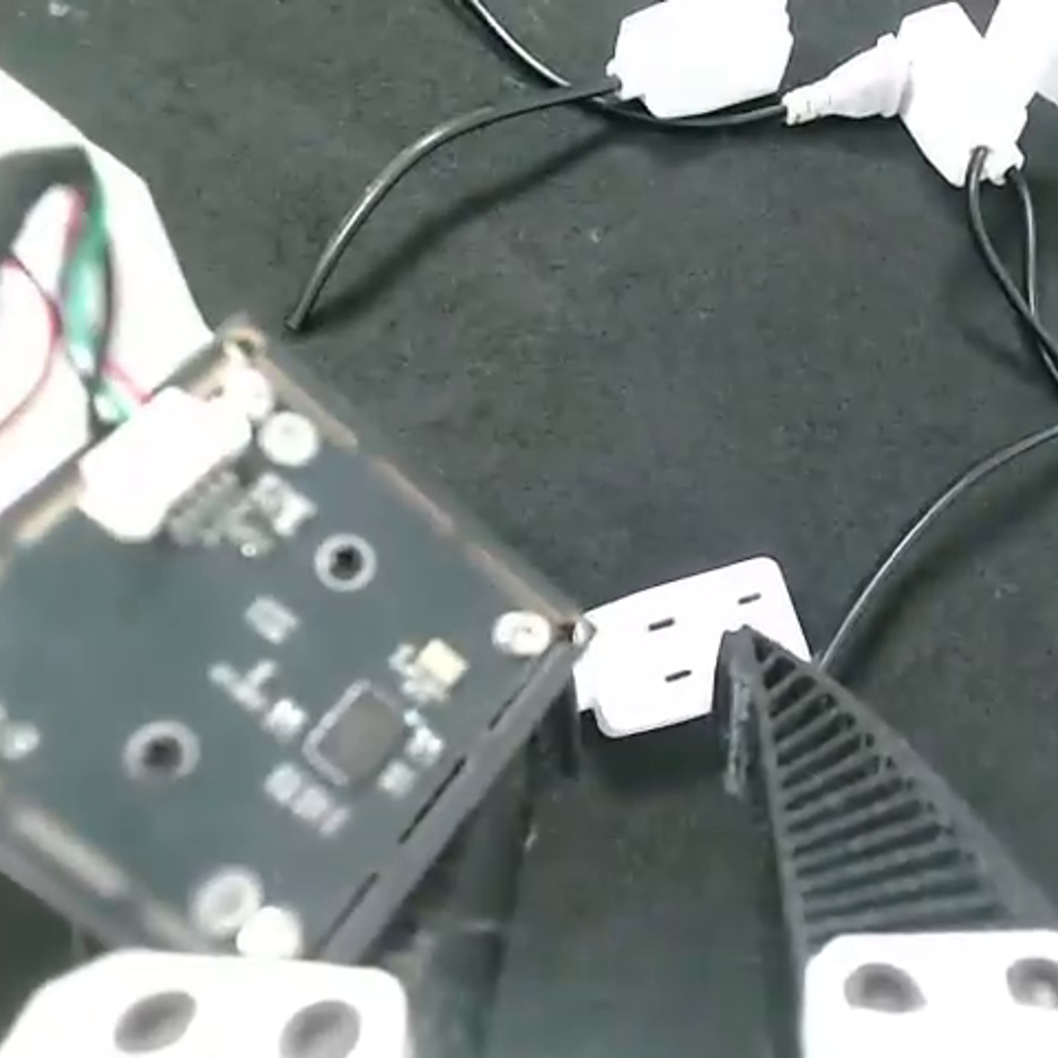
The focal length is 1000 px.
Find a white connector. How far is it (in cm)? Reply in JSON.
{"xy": [693, 56], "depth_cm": 29.0}
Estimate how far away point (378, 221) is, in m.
0.274
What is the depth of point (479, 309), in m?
0.266
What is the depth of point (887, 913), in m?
0.086
